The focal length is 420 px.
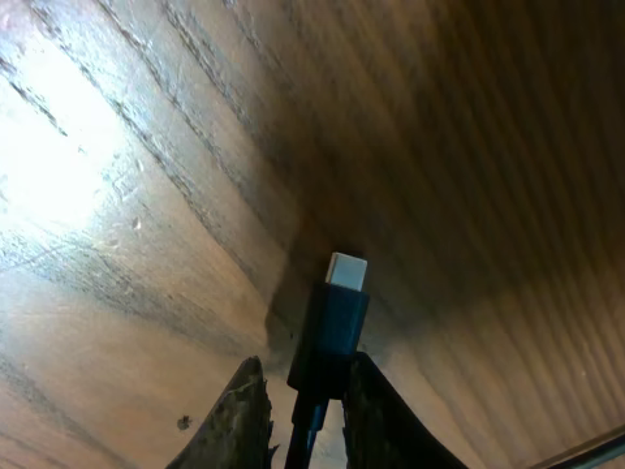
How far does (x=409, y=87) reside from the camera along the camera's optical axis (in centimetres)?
7.4

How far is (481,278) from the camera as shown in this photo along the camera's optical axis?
100 millimetres

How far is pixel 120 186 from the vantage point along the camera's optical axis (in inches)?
3.08

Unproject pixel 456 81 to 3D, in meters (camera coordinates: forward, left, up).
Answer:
(0.074, -0.025, 0.027)

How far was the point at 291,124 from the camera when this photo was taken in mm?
75

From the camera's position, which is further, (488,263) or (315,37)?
(488,263)

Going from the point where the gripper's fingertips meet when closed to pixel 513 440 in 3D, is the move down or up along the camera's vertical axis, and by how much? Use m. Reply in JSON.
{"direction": "down", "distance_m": 0.034}

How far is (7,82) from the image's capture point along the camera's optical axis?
6.6 centimetres

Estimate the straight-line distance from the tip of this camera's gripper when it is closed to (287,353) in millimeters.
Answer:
14

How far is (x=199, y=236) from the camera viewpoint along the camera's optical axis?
8.6 cm

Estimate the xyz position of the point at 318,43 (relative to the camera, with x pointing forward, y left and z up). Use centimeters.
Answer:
(6.8, -0.1, 3.1)

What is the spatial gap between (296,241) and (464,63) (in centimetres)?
4.5

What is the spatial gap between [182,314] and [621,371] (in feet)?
0.41

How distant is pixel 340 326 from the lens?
9.0 centimetres

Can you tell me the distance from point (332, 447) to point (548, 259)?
85 millimetres

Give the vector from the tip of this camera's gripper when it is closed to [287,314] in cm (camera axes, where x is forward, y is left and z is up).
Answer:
(0.6, 0.2, 1.5)

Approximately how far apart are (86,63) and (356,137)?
0.05m

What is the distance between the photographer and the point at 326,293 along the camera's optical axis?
89 millimetres

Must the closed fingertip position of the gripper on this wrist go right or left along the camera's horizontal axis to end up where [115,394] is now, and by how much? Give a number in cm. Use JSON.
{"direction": "left", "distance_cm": 4.9}

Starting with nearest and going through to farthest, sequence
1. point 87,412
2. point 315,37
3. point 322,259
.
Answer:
point 315,37 < point 322,259 < point 87,412

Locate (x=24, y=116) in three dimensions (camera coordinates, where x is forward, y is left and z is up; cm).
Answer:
(6.9, 4.9, 2.0)

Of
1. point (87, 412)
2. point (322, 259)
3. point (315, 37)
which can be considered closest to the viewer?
point (315, 37)

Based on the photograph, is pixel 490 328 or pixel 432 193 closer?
pixel 432 193

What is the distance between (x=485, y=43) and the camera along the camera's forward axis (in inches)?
2.79

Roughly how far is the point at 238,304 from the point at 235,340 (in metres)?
0.01
